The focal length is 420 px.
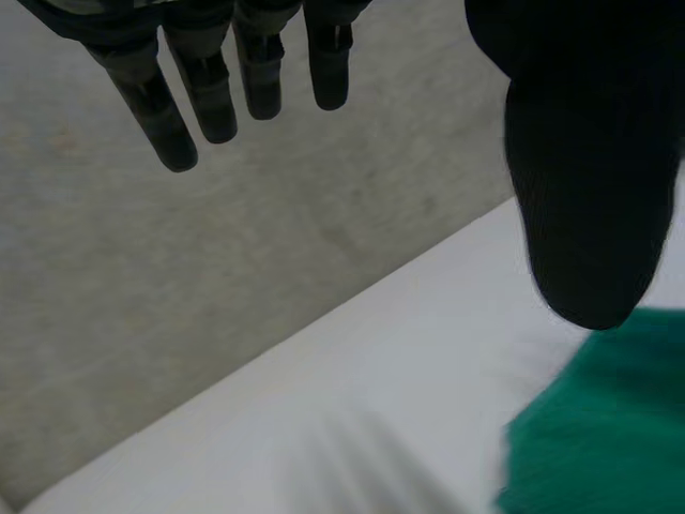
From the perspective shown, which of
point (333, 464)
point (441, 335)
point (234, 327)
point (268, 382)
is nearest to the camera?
point (333, 464)

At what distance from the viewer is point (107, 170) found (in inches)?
23.13

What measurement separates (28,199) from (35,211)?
0.018 m

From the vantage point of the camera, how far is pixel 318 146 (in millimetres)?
682

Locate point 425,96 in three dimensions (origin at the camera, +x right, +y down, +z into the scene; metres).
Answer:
(0.144, -0.288, 0.736)

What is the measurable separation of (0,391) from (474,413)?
2.048 ft

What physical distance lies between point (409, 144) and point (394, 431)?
0.525 metres

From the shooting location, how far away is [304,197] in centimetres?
68.2

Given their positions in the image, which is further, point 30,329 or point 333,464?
point 30,329

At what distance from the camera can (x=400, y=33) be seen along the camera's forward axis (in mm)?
711

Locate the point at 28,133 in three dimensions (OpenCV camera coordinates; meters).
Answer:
(-0.420, -0.170, 0.554)

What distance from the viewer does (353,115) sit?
2.286 feet

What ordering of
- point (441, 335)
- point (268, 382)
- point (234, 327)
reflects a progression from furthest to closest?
point (234, 327), point (268, 382), point (441, 335)

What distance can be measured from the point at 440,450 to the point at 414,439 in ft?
0.089

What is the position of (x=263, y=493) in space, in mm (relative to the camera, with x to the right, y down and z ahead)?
(-67, 196, 351)

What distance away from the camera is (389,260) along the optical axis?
73.9cm

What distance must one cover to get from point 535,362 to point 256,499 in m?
0.256

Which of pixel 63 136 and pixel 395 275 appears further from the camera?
pixel 395 275

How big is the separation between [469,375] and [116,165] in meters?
0.541

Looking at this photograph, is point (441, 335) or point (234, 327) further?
point (234, 327)

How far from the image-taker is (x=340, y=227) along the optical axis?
706mm

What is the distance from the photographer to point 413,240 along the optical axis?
2.464 feet

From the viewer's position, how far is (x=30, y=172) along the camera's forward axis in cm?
55.9
